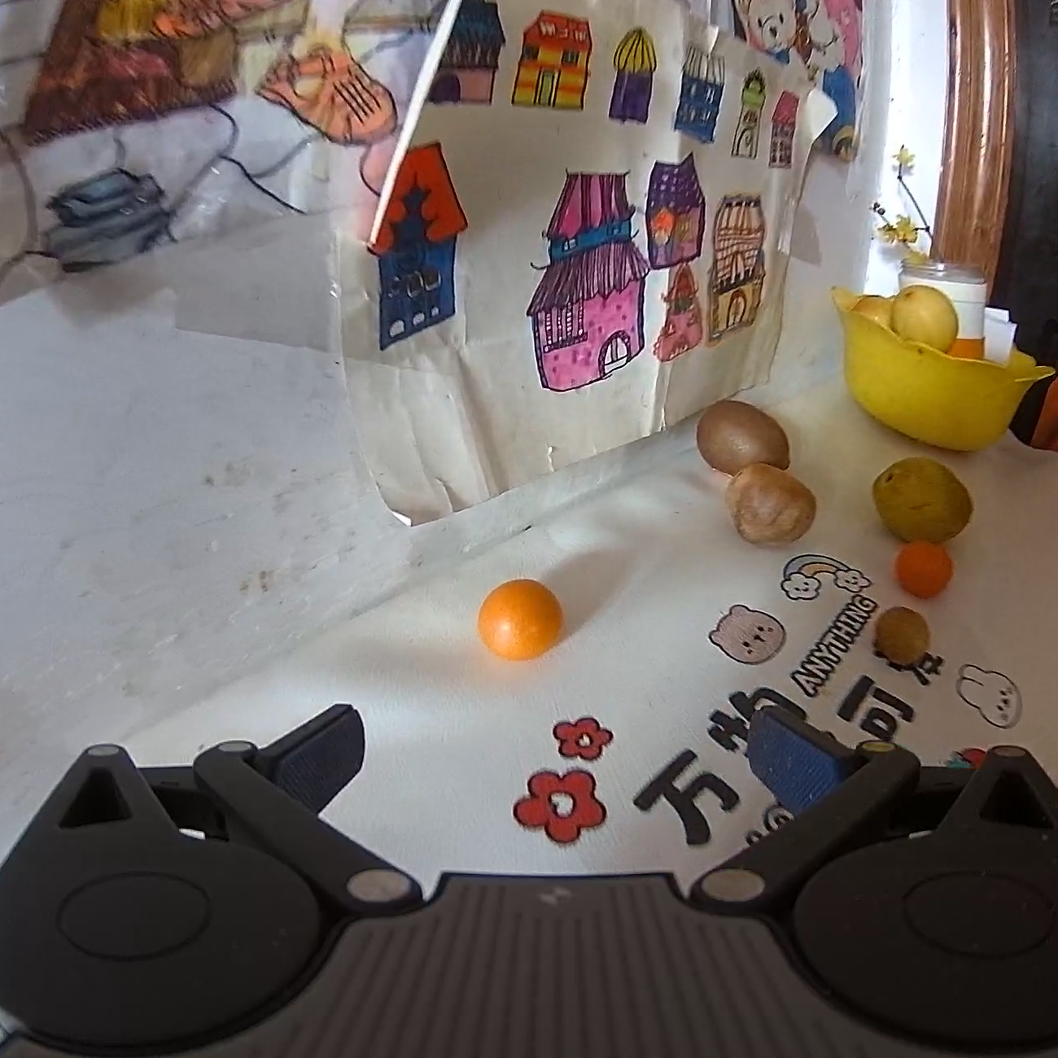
Between the yellow-green fruit at 923,501 and the small orange at 520,618, which one has the shorter length in reality? -> small orange
To get to the small orange at 520,618 in this view, which way must the yellow-green fruit at 923,501 slide, left or right? -> left
Moving the small orange at 520,618 so it sits at the yellow bowl at 927,395: farther from the camera, or closer to the camera? -> farther
The yellow bowl at 927,395 is the destination. Which way should the small orange at 520,618 be pushed: left or right? -> right
In the image, should the yellow bowl at 927,395 move up or down to reach the small orange at 520,618? -> down
